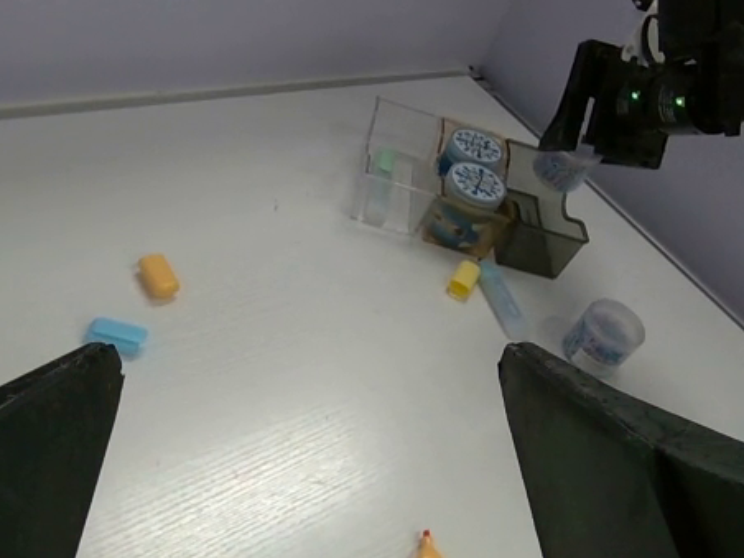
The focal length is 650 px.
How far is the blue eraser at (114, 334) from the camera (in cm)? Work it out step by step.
True size ≈ 4.2 cm
Edge pixels: (90, 326), (143, 344)
Apparent size = sqrt((143 - 90)^2 + (344 - 326)^2) = 56 px
Depth = focal length * true size / apparent size = 650 * 4.2 / 56 = 48.8 cm
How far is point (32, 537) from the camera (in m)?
0.109
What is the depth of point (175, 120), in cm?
71.3
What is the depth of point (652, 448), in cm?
8.3
